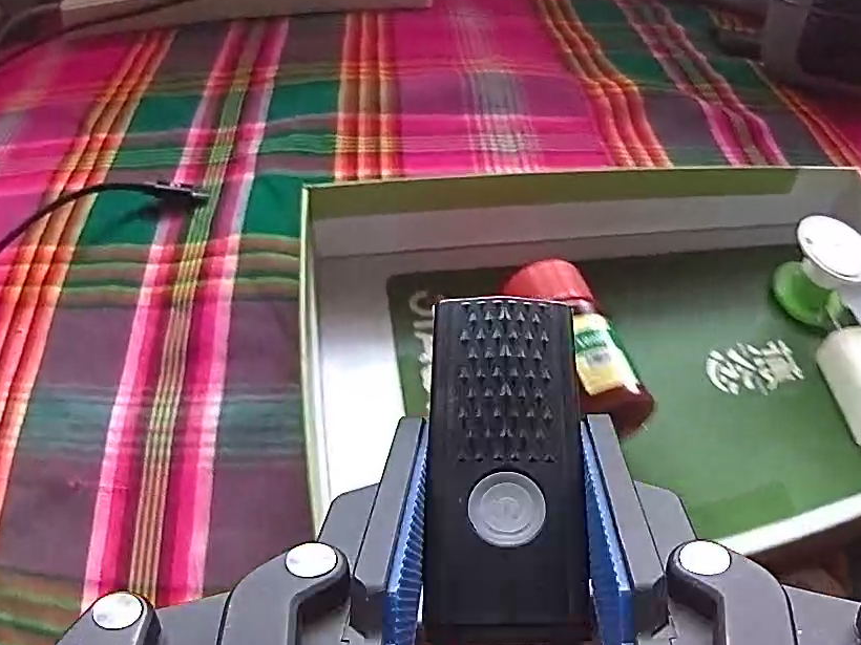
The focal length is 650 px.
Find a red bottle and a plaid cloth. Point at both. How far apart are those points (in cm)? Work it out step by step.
Red bottle: pixel (607, 378), depth ≈ 17.8 cm
Plaid cloth: pixel (100, 425), depth ≈ 18.0 cm
Difference in the image plane ≈ 16.3 cm
Depth difference = 18.0 - 17.8 = 0.2 cm
Total distance = √(difference in the image plane² + depth difference²) = √(16.3² + 0.2²) = 16.3 cm
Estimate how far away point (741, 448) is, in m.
0.201
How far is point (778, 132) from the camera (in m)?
0.348
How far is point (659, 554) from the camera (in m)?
0.080
